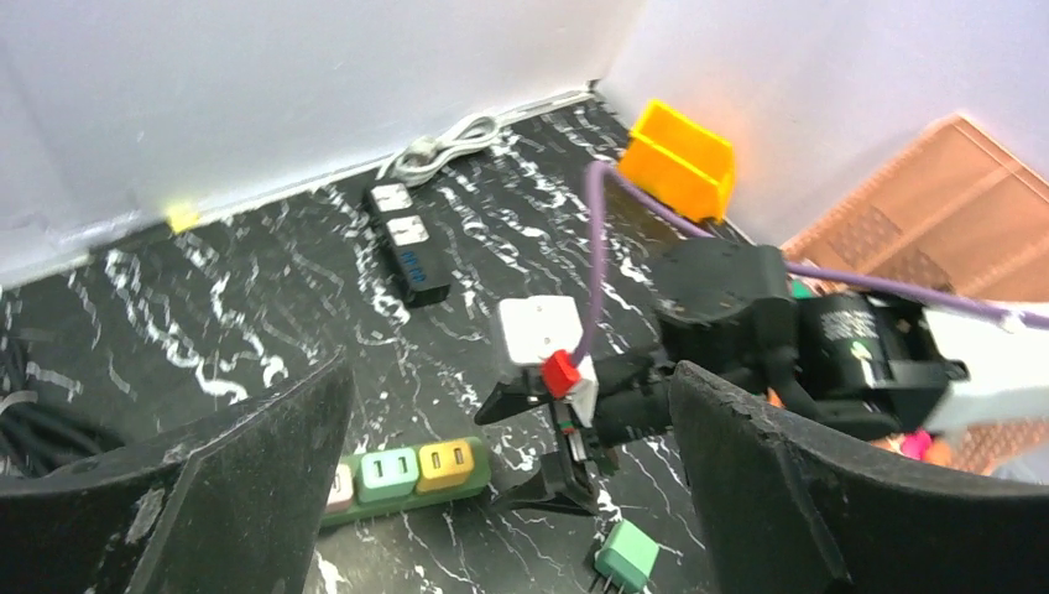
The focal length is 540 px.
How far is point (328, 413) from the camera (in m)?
0.131
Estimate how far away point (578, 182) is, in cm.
76.5
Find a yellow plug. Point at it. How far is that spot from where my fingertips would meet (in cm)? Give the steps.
Where the fingertips would meet: pixel (506, 366), depth ≈ 14.9 cm
Yellow plug: pixel (445, 457), depth ≈ 40.3 cm
Ahead = object depth - fingertip depth = 40.3 - 14.9 = 25.4 cm
Right of the fingertips ≈ -5.0 cm
Down from the fingertips ≈ 9.9 cm
Straight-line distance = √(ahead² + right² + down²) = √(25.4² + (-5.0)² + 9.9²) = 27.7 cm
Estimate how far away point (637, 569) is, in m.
0.452
